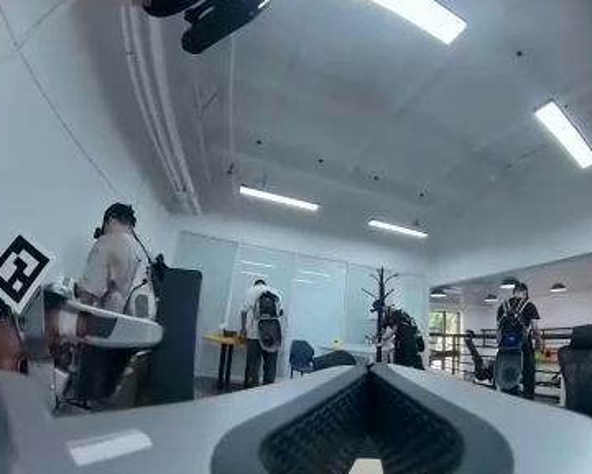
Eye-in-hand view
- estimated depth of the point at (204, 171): 4590 mm.
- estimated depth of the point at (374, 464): 554 mm.
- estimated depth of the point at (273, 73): 2715 mm.
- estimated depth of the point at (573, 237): 2136 mm.
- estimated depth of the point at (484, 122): 2413 mm.
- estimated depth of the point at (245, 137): 3956 mm.
